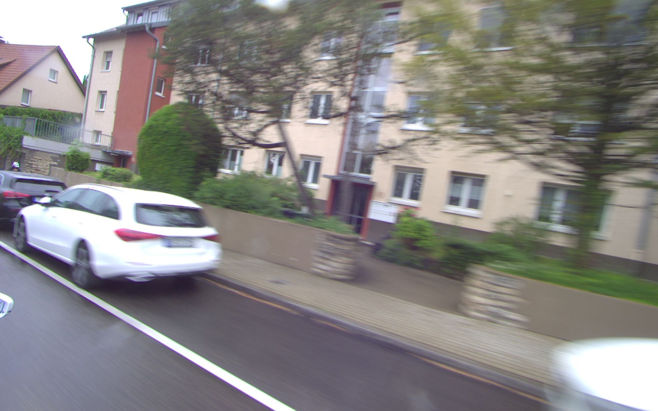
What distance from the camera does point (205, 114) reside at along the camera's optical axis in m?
8.66

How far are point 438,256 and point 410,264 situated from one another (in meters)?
0.90

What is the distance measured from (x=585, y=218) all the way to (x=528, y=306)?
1616 millimetres

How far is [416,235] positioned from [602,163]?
5305 mm

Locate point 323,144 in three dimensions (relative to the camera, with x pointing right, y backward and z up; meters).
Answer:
(-0.32, -14.87, 2.99)

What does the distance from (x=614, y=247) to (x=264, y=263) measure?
10052 millimetres

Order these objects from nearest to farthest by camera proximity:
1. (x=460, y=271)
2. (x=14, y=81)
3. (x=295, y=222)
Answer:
(x=295, y=222)
(x=460, y=271)
(x=14, y=81)

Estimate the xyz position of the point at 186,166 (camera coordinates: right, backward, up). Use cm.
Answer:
(-411, -968, 132)

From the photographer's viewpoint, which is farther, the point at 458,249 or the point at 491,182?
the point at 491,182

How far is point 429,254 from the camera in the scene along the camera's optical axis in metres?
10.2

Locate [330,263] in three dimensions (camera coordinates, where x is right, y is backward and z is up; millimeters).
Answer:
(-1, -6863, -946)

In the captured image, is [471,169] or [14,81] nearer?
[471,169]

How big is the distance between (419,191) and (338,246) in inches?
277

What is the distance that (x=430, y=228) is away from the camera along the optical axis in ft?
33.7

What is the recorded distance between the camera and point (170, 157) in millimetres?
9949

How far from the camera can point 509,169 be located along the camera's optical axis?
11205 mm

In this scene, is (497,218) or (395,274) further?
(497,218)

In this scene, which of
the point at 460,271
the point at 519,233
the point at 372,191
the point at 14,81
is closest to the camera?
the point at 460,271

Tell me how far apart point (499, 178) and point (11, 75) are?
38.4 m

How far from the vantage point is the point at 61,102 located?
3189 centimetres

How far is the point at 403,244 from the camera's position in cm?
1041

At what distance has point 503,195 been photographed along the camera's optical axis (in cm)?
1125

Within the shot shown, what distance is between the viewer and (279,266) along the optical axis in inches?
291
